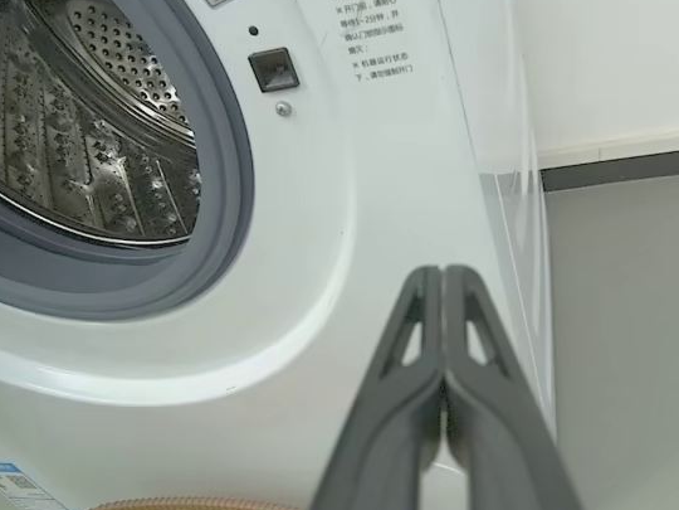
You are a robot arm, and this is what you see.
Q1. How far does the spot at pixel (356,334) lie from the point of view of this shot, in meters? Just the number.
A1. 0.431

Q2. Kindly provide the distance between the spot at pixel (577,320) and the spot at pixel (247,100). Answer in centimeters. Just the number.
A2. 56.3

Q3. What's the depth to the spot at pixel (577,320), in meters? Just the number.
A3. 0.760

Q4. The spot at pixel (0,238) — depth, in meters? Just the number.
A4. 0.561

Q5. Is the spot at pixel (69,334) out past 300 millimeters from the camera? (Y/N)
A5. Y

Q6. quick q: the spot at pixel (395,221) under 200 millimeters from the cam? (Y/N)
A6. N

